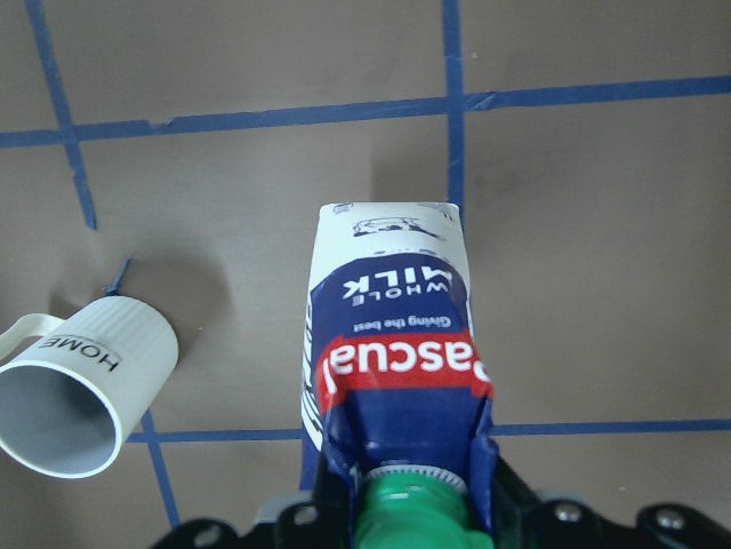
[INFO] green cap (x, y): column 411, row 508
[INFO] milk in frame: yes
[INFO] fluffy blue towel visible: no
